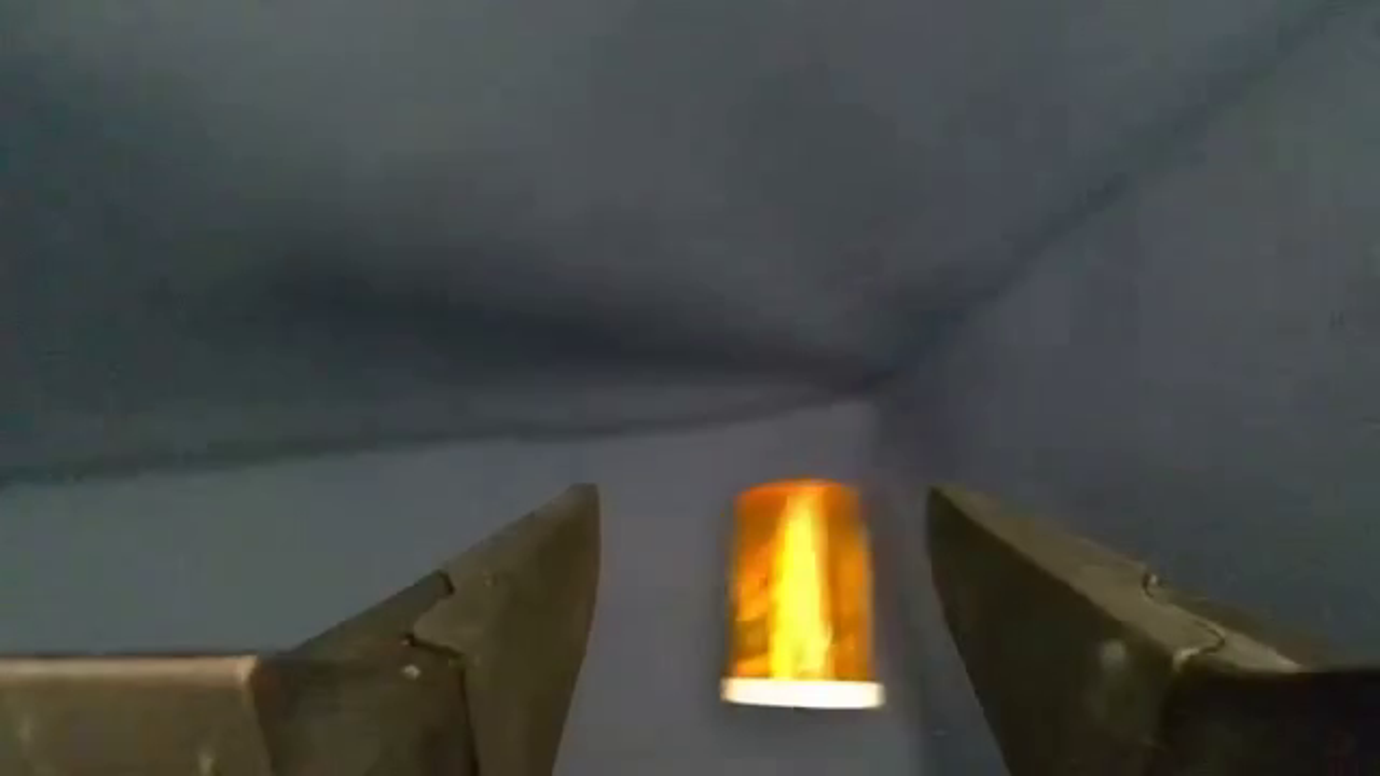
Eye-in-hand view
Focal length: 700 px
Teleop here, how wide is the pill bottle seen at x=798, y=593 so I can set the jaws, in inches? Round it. 2 inches
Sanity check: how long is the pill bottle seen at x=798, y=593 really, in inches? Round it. 3 inches
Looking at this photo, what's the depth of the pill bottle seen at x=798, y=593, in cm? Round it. 23 centimeters
